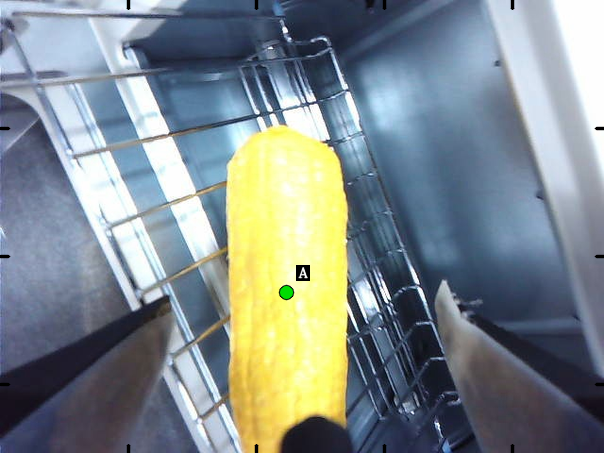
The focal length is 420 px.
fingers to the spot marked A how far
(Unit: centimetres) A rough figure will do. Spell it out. Two centimetres.
